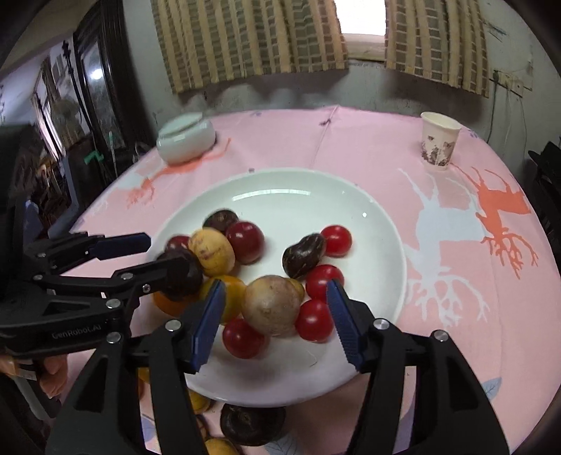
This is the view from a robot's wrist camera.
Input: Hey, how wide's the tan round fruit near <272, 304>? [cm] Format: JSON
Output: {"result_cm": 3.8}
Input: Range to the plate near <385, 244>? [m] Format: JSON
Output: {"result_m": 0.180}
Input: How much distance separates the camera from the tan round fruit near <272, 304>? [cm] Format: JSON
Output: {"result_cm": 13.1}
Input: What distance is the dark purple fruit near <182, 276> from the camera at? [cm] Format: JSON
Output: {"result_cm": 14.7}
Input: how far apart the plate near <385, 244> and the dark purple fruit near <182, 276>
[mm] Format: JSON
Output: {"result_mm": 174}
